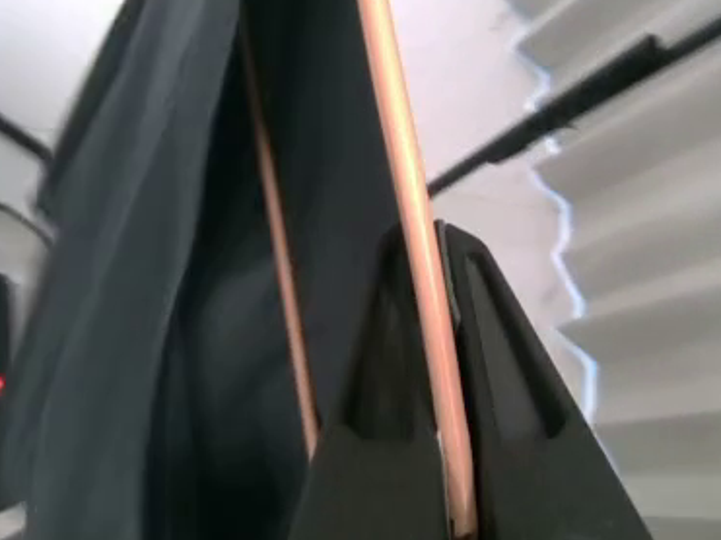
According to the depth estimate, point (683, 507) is 1.2m from the camera.
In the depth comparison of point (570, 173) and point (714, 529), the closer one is point (714, 529).
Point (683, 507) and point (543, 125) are 0.9m apart.
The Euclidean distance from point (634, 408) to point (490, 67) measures 0.9m.
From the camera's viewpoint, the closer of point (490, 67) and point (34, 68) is point (34, 68).
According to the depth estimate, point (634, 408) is 1.4m from the camera.
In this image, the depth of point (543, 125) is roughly 0.8m.
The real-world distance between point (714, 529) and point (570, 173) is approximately 0.8m.
